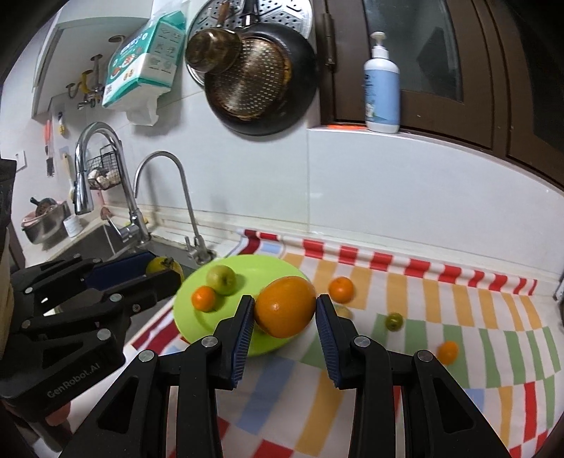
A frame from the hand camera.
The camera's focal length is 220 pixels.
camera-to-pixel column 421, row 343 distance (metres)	0.241
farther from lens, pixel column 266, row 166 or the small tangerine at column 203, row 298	pixel column 266, row 166
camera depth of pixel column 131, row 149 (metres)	0.537
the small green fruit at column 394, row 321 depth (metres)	0.261
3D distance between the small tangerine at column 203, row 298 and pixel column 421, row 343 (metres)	0.325
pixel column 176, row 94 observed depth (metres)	0.380
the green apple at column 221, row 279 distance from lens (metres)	0.325
